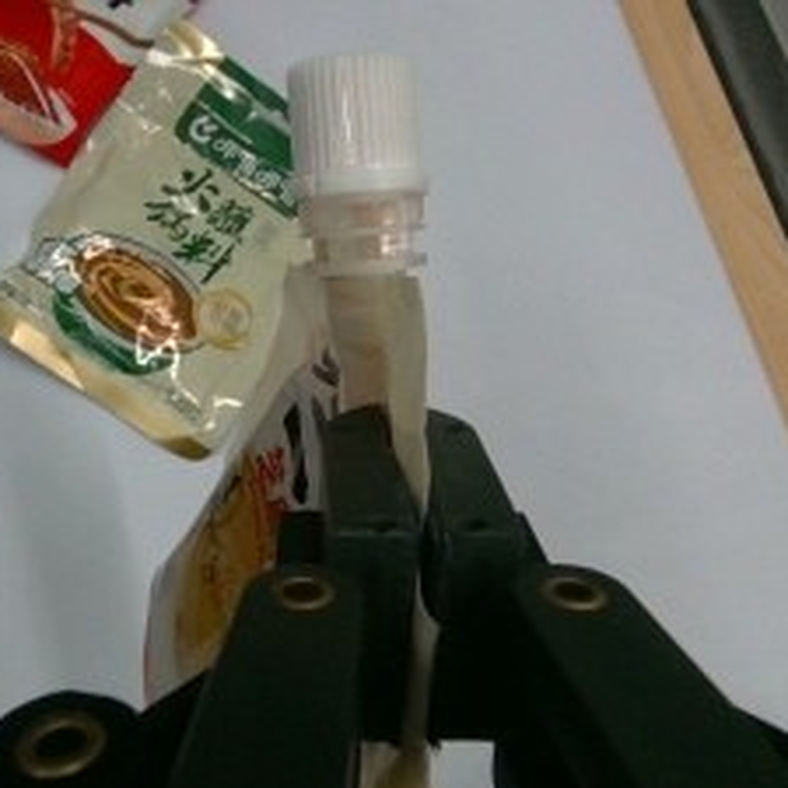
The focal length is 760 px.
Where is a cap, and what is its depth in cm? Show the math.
Location: (355, 92)
Opposite edges: (292, 128), (414, 120)
Apparent span = sqrt((414 - 292)^2 + (128 - 120)^2) = 122 px
Real span: about 1.7 cm
Distance = focal length * real span / apparent span = 760 * 1.7 / 122 = 10.6 cm
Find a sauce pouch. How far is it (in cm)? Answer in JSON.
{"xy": [29, 61], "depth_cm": 34.0}
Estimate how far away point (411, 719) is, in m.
0.082
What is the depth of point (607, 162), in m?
0.450
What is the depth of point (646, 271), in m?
0.435
